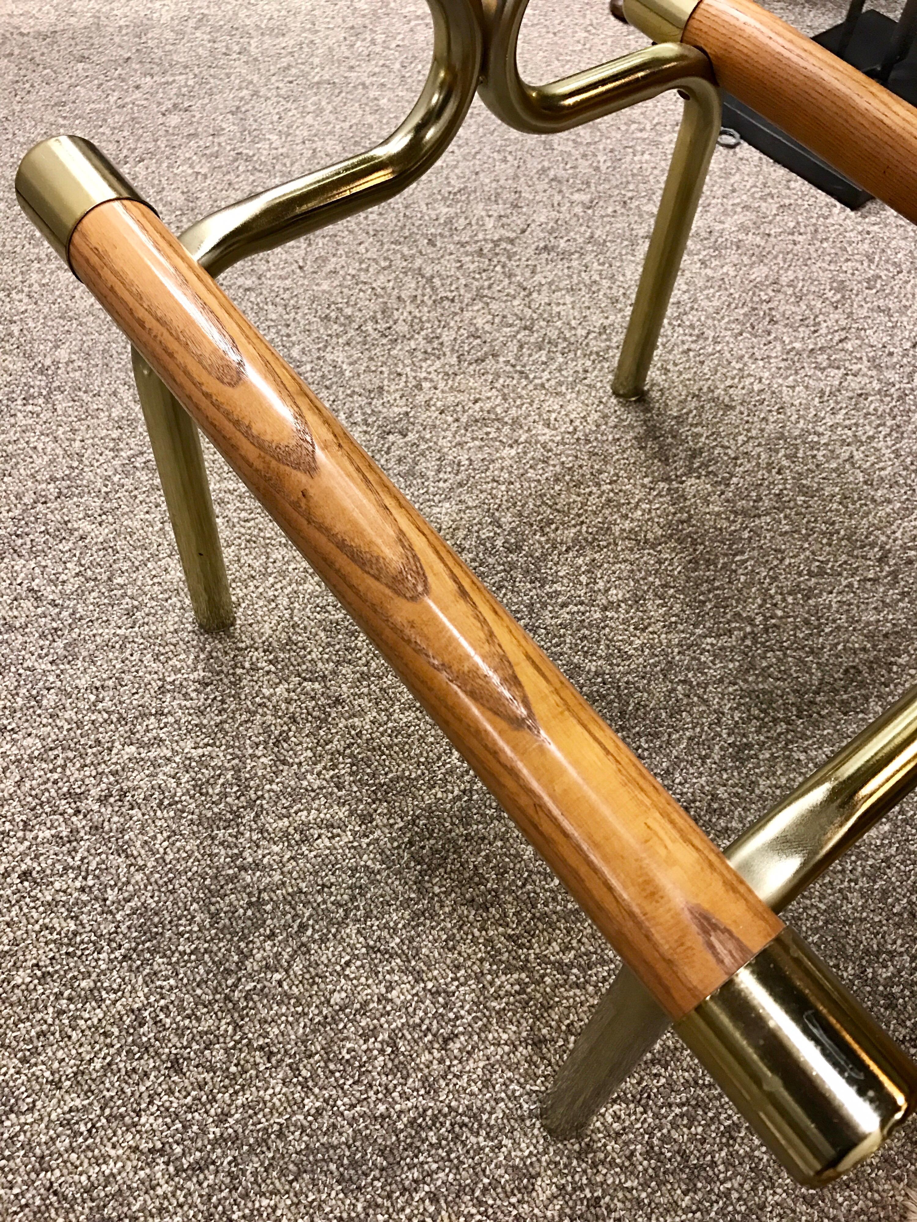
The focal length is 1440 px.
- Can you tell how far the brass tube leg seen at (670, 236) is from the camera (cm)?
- 102.8 cm
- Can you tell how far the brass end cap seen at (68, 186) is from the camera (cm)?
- 74.8 cm
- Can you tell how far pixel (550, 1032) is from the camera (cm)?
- 85.3 cm
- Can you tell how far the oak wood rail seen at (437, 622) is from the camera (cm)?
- 62.4 cm
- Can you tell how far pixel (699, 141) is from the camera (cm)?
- 96.1 cm
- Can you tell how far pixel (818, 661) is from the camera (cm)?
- 101.8 cm
